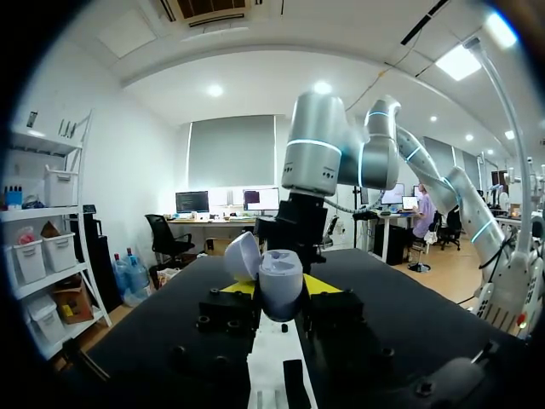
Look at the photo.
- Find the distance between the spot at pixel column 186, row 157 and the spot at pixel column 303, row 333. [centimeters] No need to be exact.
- Approx. 328 cm
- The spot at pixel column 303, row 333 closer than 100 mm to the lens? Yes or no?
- No
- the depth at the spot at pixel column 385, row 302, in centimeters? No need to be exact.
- Approx. 29 cm
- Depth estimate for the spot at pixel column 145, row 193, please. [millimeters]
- Approx. 2019 mm
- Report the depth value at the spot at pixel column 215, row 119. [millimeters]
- Approx. 2827 mm
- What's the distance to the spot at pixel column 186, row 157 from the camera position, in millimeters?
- Approx. 2797 mm
